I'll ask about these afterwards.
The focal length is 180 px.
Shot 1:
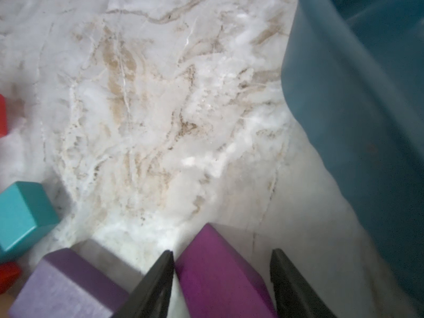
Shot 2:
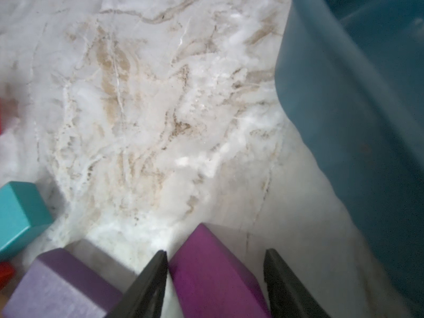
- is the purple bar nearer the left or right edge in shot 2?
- Left
